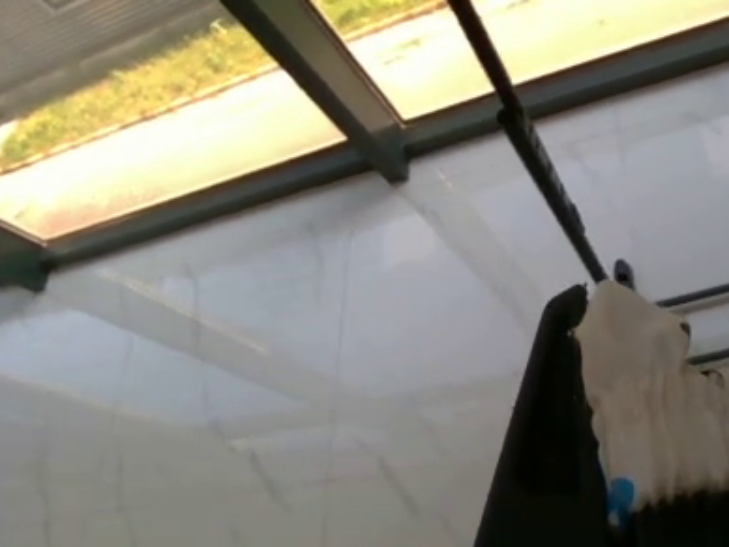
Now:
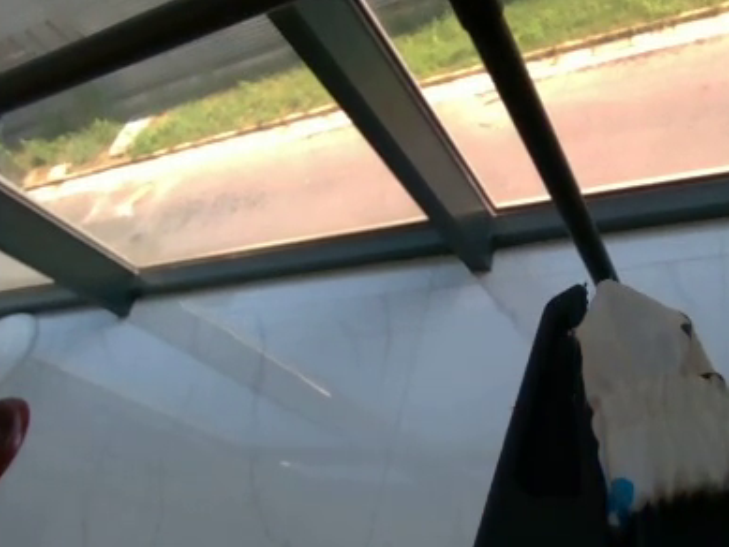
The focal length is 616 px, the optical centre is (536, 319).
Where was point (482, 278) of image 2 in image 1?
[400, 187]
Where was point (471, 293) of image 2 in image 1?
[392, 204]
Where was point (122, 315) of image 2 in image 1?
[38, 291]
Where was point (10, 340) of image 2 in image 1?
out of view
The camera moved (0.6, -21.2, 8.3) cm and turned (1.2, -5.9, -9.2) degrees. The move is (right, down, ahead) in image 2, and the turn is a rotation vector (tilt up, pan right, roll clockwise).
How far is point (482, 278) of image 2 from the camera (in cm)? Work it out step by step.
Same point in image 1: (400, 187)
Lens distortion: small
Without the rotation = (400, 187) rotated by (-1.2, 5.9, 9.2) degrees = (487, 188)
Parallax in y = 188 - 278 = -90 px
Pixels from centre = 188 - 319 = -131 px
Depth = (focal length * move down - pixels from centre * move ahead) / parallax = (616 * (-21.2) - (-131) * 8.3) / (-90) = (-13059.2 - (-1087.3)) / (-90) = -11971.9 / (-90) = 133.0 cm
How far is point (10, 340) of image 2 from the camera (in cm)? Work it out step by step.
Same point in image 1: out of view, so can't triangulate
Depth ≈ 145.3 cm
